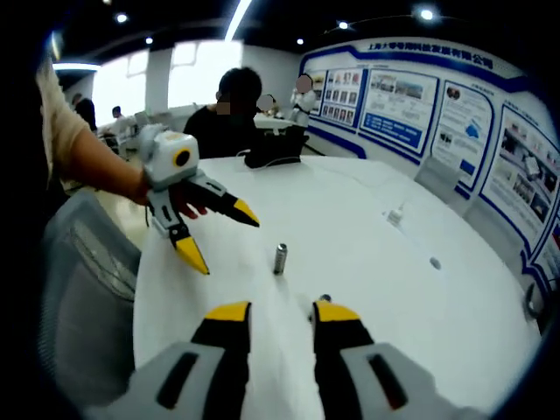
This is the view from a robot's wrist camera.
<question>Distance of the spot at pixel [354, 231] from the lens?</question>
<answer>About 393 mm.</answer>
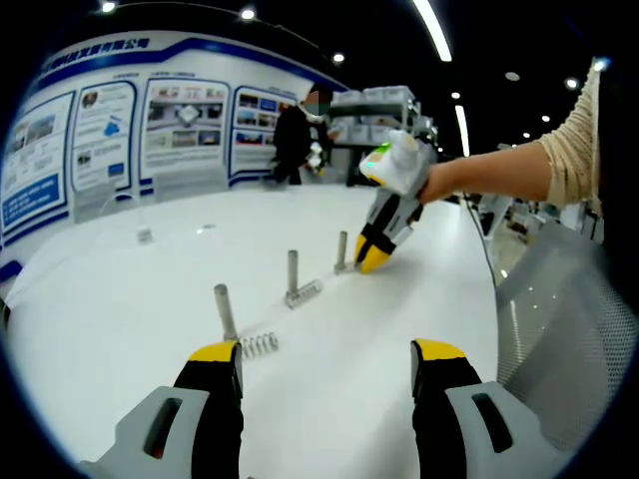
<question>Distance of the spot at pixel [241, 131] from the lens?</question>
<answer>About 2003 mm.</answer>
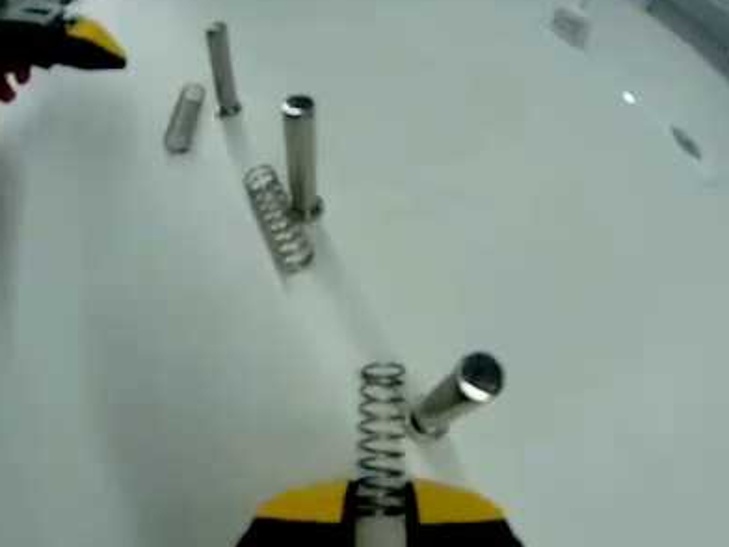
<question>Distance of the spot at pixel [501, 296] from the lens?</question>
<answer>About 157 mm.</answer>
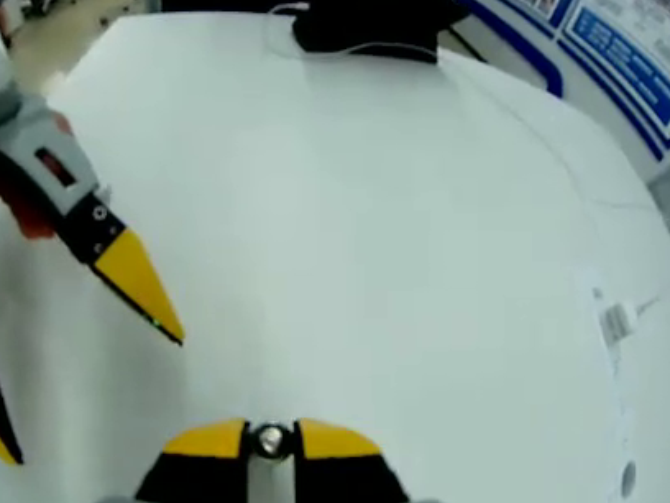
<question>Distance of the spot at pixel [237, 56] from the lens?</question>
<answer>About 355 mm.</answer>
